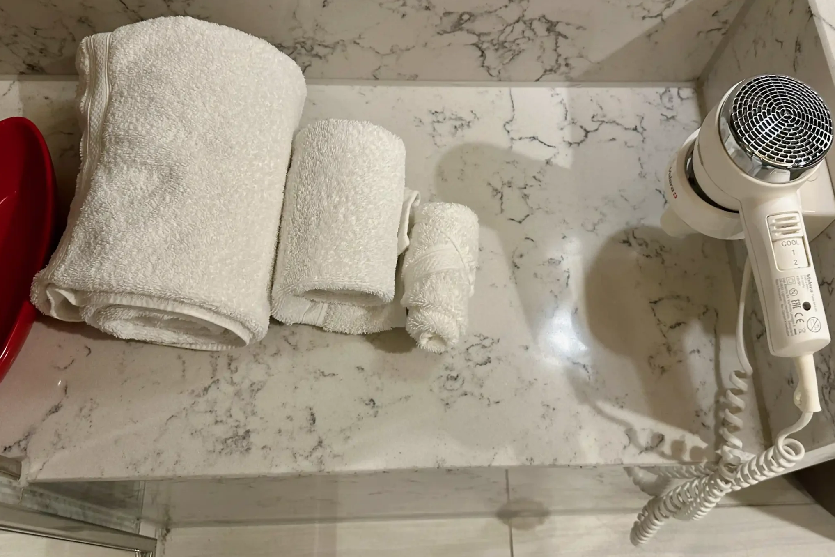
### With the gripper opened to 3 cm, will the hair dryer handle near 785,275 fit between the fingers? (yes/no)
no

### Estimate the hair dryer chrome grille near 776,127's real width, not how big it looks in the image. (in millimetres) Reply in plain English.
The true width of the hair dryer chrome grille near 776,127 is 78 mm.

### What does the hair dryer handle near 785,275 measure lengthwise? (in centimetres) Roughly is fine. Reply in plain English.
Along its longest axis, the hair dryer handle near 785,275 measures 12 cm.

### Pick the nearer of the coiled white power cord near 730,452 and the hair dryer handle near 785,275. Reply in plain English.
Of the coiled white power cord near 730,452 and the hair dryer handle near 785,275, the camera is closer to the hair dryer handle.

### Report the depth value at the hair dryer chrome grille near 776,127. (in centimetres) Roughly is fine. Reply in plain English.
The estimated depth of the hair dryer chrome grille near 776,127 from the camera is 58 cm.

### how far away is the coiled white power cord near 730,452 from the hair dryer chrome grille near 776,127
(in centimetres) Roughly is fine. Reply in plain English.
The distance separating the hair dryer chrome grille near 776,127 and the coiled white power cord near 730,452 is roughly 30 cm.

